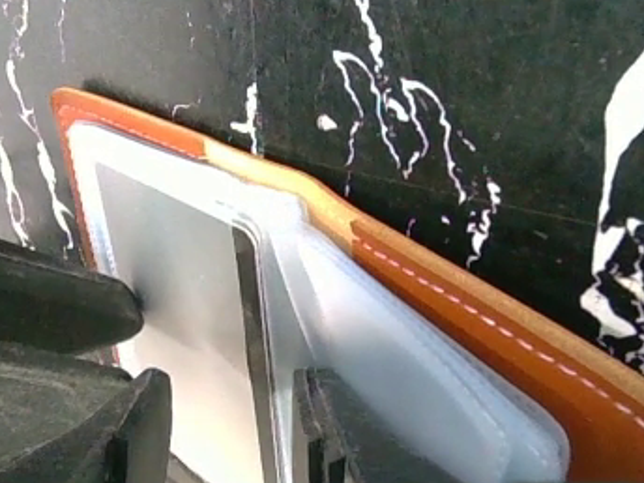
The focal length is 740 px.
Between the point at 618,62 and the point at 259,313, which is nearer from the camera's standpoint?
the point at 618,62

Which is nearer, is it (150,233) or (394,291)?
(394,291)

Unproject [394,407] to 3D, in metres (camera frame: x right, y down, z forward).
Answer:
(0.012, 0.027, 0.119)

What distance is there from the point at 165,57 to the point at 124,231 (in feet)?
0.14

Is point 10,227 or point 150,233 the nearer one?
point 150,233

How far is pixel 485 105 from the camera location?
0.10 meters

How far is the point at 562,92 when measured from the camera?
90 mm

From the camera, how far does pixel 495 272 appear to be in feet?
0.36

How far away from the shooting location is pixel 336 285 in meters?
0.12

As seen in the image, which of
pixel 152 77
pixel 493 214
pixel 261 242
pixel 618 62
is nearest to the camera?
pixel 618 62

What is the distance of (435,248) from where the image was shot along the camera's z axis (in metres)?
0.12

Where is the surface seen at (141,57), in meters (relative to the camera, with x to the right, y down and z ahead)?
(-0.037, -0.037, 0.151)

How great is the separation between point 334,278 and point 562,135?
0.140 feet

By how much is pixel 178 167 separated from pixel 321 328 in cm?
4.2

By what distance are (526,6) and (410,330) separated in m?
0.05

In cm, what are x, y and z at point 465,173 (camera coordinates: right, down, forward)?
(2.0, -0.9, 10.5)

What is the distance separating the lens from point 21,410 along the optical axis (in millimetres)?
140

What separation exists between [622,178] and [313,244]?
0.160 feet

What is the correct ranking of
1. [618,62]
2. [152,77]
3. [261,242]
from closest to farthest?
1. [618,62]
2. [261,242]
3. [152,77]

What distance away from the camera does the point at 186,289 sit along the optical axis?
156 mm

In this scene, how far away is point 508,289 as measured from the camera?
0.11m

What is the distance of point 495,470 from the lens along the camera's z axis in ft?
0.34
